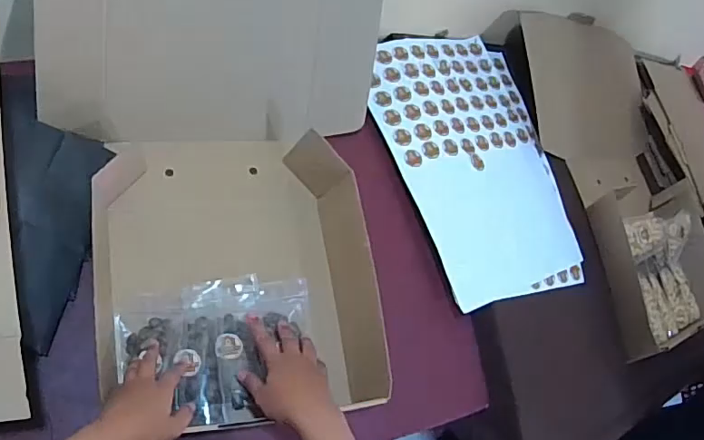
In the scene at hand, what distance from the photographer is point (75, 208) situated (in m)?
0.659

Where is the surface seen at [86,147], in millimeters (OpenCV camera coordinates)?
(-356, -99, 687)

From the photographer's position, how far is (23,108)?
2.024ft

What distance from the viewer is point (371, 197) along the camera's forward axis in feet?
2.775

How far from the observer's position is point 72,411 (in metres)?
0.566

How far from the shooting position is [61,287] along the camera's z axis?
613 millimetres

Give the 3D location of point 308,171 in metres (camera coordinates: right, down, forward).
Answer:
(-0.060, -0.068, 0.780)

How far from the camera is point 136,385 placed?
0.518m

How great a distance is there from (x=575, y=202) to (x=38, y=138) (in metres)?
0.935

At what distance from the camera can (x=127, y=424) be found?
17.78 inches

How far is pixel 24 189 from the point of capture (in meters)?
0.610

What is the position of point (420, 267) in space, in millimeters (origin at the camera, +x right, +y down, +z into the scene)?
(101, 67, 806)

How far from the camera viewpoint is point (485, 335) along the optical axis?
2.693 feet
